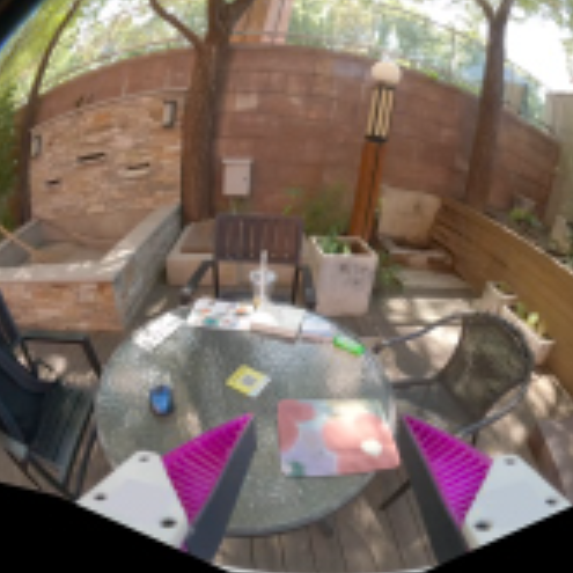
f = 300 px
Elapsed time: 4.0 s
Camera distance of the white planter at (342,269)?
2.13 m

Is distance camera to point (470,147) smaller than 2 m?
No

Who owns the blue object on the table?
I can't tell from the photo who owns it.

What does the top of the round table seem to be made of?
Textured glass

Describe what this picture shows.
An outdoor patio has a round table with small items on it, surrounded by chairs, with planters, trees and a tall wall behind, and two gripper fingers in the foreground.

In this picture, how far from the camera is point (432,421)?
1.02 m

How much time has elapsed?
The elapsed time is 4.0 s.

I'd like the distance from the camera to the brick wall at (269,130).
3.25 m

